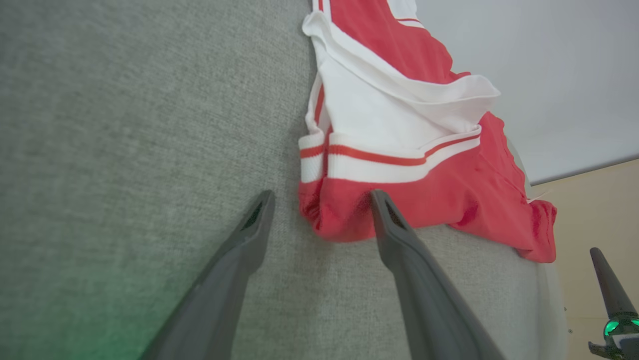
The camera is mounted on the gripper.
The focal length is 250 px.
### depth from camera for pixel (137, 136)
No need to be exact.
7 cm.

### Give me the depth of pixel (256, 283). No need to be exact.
9 cm.

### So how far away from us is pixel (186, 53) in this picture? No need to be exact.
9 cm.

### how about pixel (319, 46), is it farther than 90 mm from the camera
Yes.

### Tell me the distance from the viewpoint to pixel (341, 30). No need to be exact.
15 cm.

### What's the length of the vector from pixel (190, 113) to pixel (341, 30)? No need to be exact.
11 cm.

